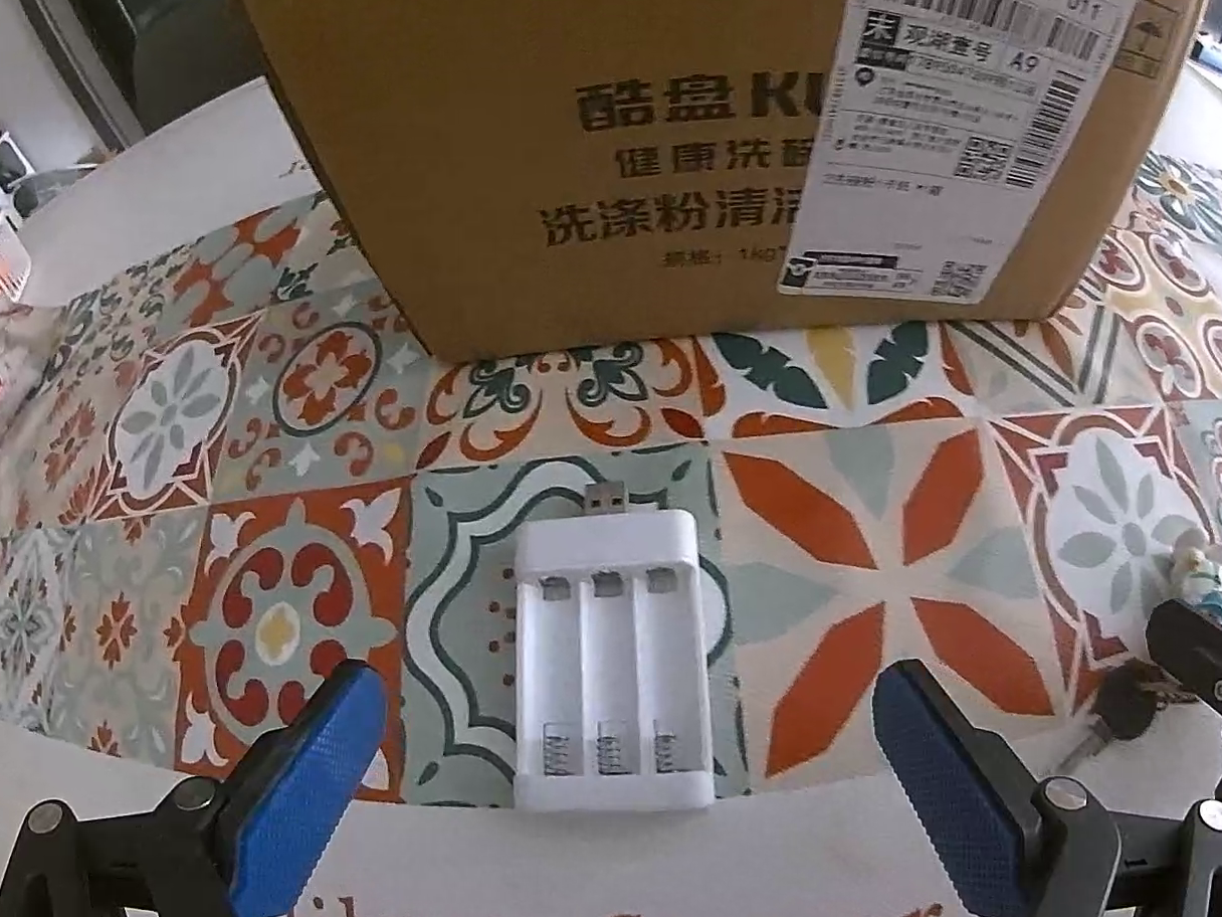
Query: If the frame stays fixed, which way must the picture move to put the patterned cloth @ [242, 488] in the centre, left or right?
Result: Right.
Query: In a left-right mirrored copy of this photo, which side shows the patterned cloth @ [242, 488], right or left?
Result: Right.
